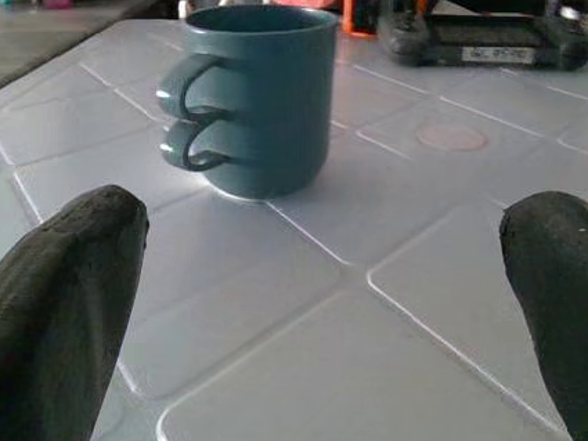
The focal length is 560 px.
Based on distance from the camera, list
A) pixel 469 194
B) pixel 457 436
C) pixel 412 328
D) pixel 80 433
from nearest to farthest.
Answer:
1. pixel 80 433
2. pixel 457 436
3. pixel 412 328
4. pixel 469 194

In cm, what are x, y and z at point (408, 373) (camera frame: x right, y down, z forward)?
(3.9, 5.3, 19.6)

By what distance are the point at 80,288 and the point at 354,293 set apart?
0.560 ft

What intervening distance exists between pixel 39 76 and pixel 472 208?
15.49 inches

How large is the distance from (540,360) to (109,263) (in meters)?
0.070

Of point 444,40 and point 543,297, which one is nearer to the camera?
point 543,297

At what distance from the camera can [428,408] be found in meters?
0.184

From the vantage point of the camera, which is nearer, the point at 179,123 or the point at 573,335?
the point at 573,335

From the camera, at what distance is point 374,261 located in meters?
0.252

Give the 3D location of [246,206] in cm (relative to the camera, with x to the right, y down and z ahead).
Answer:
(-2.5, -0.8, 29.0)

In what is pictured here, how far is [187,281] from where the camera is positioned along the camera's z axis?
0.238 metres

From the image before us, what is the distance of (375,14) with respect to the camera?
23.11 inches

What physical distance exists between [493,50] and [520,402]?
0.387 meters

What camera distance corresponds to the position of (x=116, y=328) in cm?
8.8

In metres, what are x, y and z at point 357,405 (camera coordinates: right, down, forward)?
(0.020, 0.060, 0.185)

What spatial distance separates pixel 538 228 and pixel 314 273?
15.7cm

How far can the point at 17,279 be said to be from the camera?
6.6 centimetres

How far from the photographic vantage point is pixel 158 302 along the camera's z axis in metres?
0.226

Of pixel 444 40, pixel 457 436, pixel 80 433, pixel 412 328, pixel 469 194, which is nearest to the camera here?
pixel 80 433

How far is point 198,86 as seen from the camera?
253mm

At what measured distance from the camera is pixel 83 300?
0.239ft

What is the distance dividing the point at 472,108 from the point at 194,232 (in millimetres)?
253

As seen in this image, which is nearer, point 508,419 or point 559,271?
point 559,271
